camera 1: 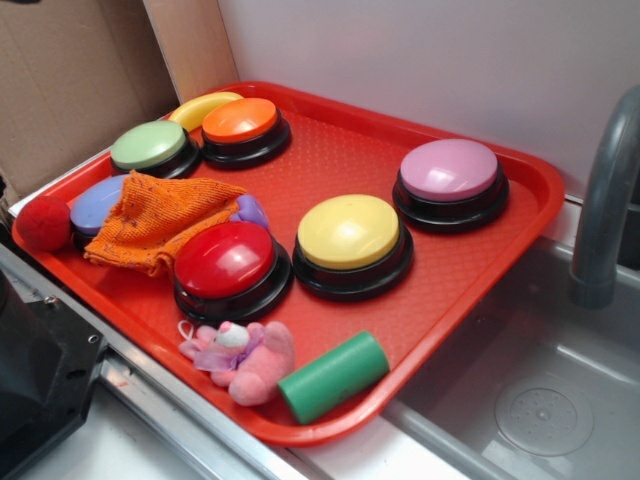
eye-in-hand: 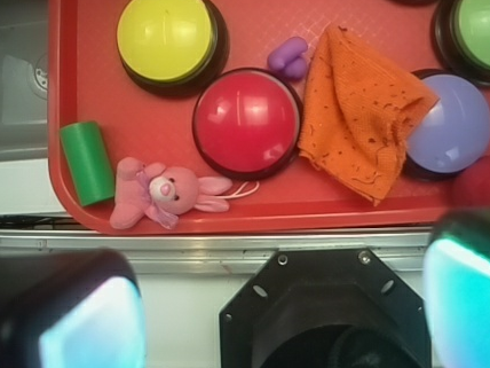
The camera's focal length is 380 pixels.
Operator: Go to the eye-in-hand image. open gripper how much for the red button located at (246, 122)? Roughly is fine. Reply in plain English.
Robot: The width across the red button located at (246, 122) works out to 8 centimetres.
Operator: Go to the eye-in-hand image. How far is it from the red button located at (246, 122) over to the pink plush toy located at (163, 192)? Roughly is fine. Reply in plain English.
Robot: From the red button located at (246, 122) to the pink plush toy located at (163, 192) it is 8 centimetres.
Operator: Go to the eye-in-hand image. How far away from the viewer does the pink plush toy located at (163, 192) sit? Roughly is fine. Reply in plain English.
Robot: The depth at the pink plush toy located at (163, 192) is 27 centimetres.
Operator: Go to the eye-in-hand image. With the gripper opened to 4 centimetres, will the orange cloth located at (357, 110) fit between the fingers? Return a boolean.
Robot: false
